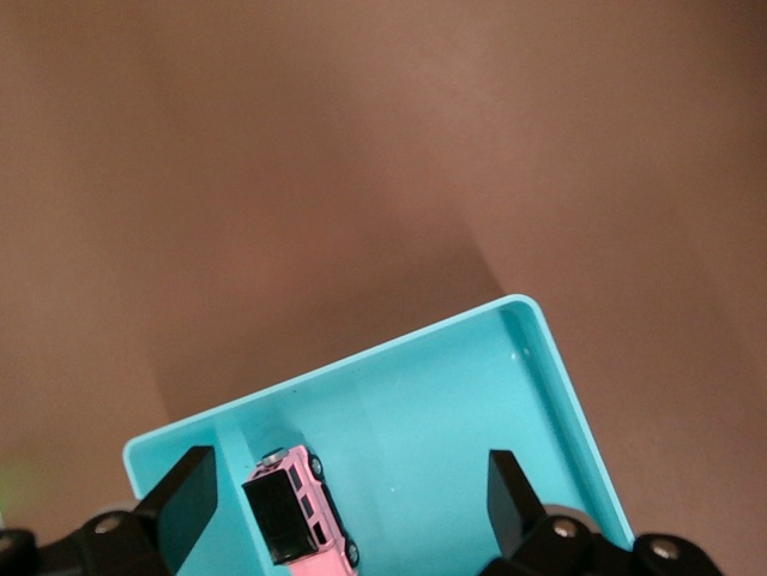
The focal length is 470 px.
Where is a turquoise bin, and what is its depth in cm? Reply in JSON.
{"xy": [403, 419], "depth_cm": 39.7}
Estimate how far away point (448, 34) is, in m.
0.394
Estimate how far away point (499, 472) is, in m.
0.131
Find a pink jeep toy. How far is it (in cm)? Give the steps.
Location: (285, 491)
Endpoints: (263, 535), (333, 505)
Size in pixels = √((333 − 263)² + (535 − 505)²) = 76 px
Real size ≈ 6.2 cm
Distance from the camera = focal length × real size ÷ size in pixels = 470 × 6.2 ÷ 76 = 38.3 cm
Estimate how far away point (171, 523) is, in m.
0.119
